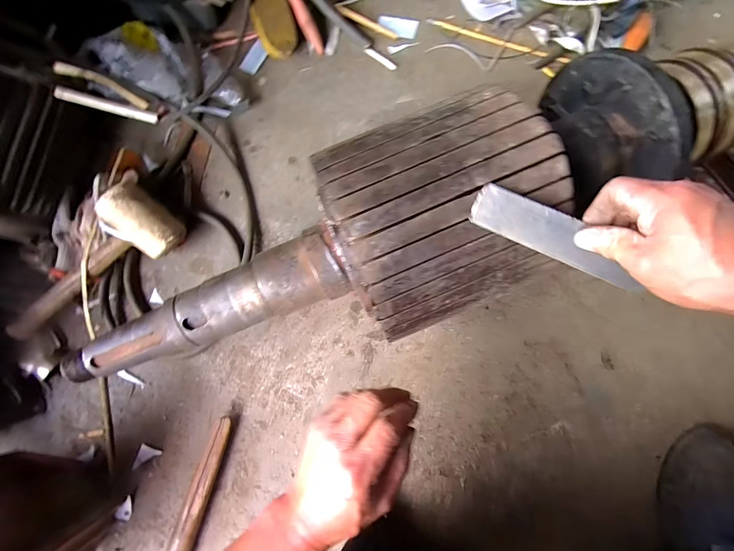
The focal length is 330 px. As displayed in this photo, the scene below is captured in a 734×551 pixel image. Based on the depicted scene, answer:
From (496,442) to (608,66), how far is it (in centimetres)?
49.2

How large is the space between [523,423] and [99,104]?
736 millimetres

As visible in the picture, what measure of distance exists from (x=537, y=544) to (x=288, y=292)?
19.75 inches

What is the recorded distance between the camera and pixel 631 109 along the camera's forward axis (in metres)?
0.35

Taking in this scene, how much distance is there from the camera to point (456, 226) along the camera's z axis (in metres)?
0.30

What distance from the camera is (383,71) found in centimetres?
58.0

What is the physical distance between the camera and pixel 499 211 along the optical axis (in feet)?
0.95

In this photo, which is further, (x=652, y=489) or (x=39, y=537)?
(x=652, y=489)

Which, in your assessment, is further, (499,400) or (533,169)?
(499,400)

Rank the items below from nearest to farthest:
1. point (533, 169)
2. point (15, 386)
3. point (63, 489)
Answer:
point (533, 169) < point (63, 489) < point (15, 386)

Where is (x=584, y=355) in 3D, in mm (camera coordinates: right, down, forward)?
(329, 122, 503)

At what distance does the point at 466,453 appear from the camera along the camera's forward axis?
493 mm

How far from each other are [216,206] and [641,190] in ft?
1.80

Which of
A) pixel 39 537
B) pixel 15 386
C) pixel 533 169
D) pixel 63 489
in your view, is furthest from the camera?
pixel 15 386

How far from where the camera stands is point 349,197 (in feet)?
0.97

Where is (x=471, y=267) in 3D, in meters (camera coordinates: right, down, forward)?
(0.099, -0.008, 0.314)

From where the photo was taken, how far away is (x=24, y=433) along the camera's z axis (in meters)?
0.54

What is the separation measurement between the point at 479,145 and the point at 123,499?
67.3 cm

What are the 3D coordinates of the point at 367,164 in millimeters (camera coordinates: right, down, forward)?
(0, -104, 312)

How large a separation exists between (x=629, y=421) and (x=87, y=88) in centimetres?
97.5

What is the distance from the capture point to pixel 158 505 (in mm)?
502

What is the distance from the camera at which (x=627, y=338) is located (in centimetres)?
50.2

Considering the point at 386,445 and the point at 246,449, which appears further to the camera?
the point at 246,449
